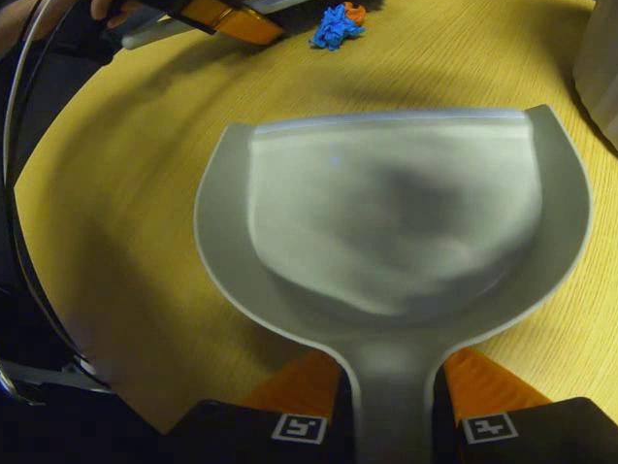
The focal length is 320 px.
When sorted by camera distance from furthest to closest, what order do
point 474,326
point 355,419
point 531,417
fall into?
point 474,326 > point 355,419 > point 531,417

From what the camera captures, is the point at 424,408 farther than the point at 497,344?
No

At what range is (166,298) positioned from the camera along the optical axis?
19.8 centimetres

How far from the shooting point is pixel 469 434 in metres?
0.06

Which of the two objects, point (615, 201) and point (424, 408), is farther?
point (615, 201)

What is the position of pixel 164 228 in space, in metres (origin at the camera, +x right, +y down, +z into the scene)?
(-0.110, 0.000, 0.217)

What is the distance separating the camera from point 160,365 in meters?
0.19

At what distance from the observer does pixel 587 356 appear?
105mm

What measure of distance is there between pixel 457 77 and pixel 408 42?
0.212 ft

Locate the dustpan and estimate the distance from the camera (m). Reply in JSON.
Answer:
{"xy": [391, 216], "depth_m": 0.157}

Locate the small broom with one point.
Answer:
(314,2)

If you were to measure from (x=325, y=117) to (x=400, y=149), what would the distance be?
51 millimetres

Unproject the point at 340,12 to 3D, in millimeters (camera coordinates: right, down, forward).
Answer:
(11, -211, 203)

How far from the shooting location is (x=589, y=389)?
9.7cm

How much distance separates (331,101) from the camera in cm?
20.5

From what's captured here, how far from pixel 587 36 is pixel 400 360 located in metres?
0.26

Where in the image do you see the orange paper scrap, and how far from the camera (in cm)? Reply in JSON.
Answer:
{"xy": [353, 12], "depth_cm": 21.4}

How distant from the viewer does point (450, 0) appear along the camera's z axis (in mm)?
215

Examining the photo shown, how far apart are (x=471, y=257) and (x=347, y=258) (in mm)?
64

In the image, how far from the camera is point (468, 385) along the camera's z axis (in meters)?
0.09
